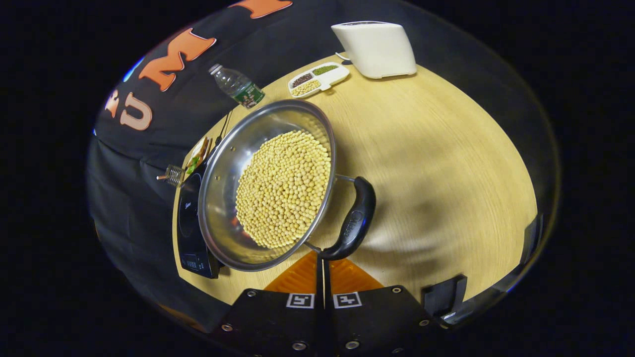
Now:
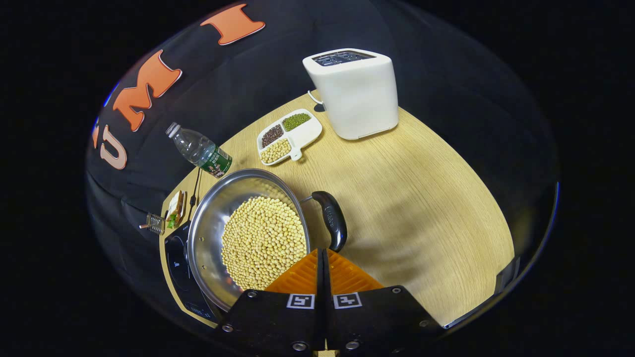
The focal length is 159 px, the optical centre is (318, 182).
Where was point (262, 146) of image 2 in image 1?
[293, 86]
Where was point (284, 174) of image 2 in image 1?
[313, 103]
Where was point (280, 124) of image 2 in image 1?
[310, 72]
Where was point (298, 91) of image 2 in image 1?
[326, 54]
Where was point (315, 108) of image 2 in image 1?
[343, 62]
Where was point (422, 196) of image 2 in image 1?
[439, 118]
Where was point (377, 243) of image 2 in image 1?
[401, 149]
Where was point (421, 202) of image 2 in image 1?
[439, 122]
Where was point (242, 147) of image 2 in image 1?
[273, 92]
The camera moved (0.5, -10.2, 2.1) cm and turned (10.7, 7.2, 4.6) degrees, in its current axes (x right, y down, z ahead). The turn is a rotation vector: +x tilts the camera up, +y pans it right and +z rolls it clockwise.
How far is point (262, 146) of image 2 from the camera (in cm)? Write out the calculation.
Same point in image 1: (293, 86)
Lens distortion: too large to triangulate
Depth ≈ 35.8 cm
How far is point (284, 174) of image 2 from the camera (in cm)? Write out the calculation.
Same point in image 1: (313, 103)
Lens distortion: too large to triangulate
Depth ≈ 28.9 cm
